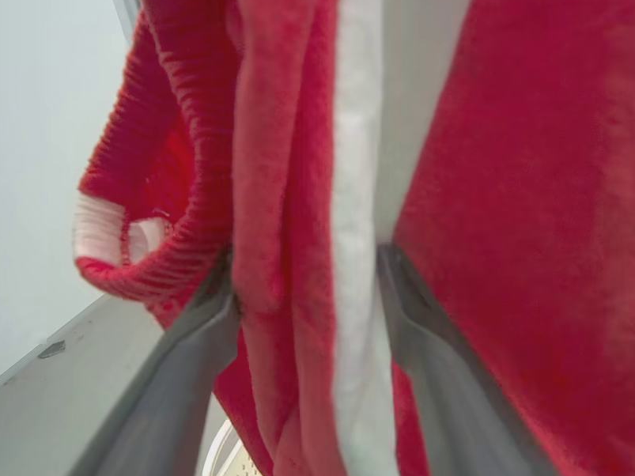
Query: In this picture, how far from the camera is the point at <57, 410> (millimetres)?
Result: 679 mm
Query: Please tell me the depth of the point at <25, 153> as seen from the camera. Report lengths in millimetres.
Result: 640 mm
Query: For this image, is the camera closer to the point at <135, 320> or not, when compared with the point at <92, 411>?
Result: nope
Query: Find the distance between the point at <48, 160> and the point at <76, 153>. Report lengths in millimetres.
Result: 54 mm
